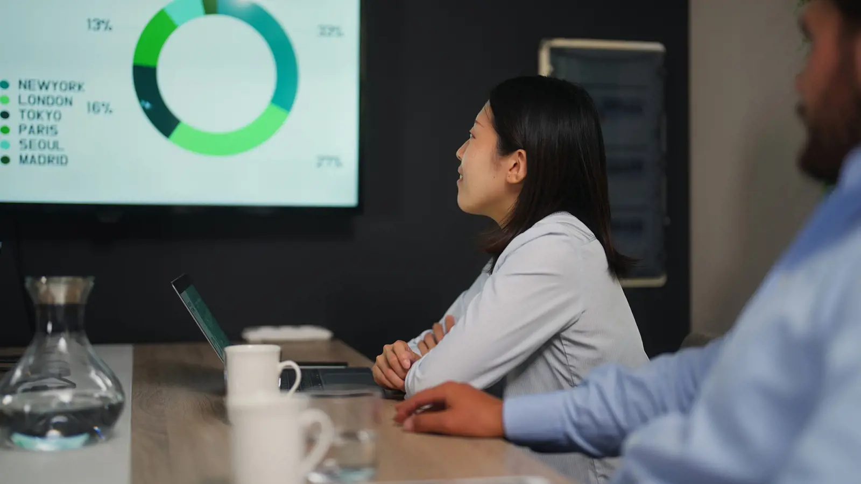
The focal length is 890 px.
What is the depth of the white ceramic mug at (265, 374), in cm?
136.1
